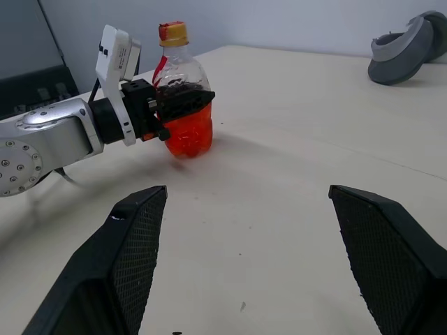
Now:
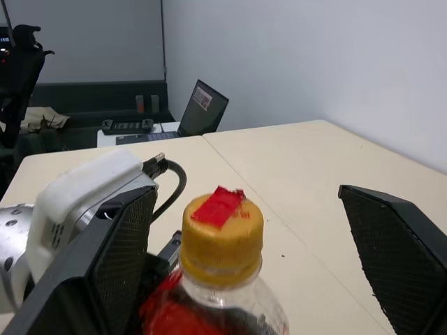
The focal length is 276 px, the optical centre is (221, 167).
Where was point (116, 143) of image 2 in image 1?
hidden
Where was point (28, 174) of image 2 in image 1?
out of view
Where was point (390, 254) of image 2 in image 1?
on the gripper
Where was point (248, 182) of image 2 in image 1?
hidden
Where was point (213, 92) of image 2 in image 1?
hidden
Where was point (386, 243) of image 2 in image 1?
on the gripper
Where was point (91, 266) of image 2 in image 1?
on the gripper
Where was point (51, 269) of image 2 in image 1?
on the gripper
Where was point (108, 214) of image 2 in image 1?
on the gripper
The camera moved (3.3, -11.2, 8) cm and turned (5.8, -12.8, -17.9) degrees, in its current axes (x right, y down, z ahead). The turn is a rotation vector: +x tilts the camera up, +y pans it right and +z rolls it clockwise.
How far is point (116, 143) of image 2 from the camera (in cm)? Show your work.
Same point in image 1: hidden, so can't triangulate
Depth by eye ≈ 98.2 cm
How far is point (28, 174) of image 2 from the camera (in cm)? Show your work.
Same point in image 1: out of view, so can't triangulate
Depth by eye ≈ 51.1 cm
